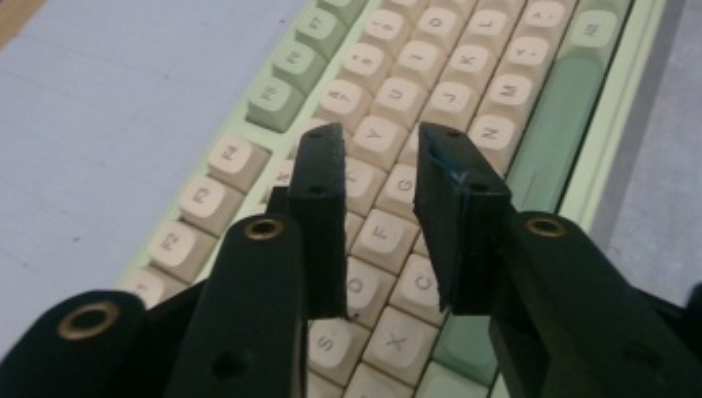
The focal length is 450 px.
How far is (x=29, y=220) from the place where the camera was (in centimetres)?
23.0

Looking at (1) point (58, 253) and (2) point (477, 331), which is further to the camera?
(1) point (58, 253)

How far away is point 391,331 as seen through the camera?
131 millimetres

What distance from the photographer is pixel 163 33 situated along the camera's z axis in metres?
0.270

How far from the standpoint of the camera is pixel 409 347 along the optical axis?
0.418ft

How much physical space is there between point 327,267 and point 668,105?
0.528 ft

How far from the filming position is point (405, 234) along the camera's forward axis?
143 millimetres

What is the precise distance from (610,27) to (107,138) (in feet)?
0.799

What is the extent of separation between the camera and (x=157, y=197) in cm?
21.5

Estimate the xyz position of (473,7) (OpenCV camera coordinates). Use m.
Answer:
(0.050, -0.079, 0.180)

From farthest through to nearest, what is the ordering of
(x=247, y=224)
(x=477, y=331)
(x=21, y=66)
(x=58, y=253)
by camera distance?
(x=21, y=66) → (x=58, y=253) → (x=477, y=331) → (x=247, y=224)

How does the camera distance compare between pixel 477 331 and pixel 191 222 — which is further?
pixel 191 222

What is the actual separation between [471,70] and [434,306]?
88 mm

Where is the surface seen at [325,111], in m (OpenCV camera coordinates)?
(-0.010, -0.033, 0.166)

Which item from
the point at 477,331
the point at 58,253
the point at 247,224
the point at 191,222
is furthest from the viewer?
the point at 58,253

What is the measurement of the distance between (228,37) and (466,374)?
0.712ft

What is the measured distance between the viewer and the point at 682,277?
0.471 feet

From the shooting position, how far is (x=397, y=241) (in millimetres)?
142

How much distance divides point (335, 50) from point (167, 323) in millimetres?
143

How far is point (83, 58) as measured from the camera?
279mm

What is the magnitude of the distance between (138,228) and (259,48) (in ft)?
0.374

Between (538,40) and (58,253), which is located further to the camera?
(58,253)

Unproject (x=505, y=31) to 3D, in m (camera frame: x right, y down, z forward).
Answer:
(0.060, -0.065, 0.170)
